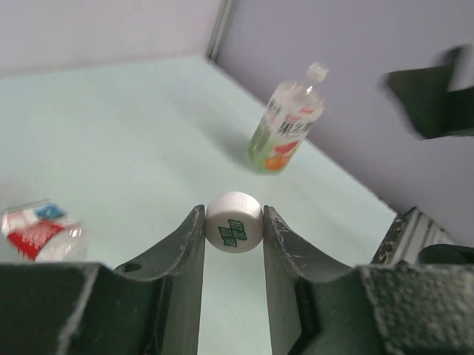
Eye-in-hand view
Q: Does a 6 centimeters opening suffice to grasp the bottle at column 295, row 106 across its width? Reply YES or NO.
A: NO.
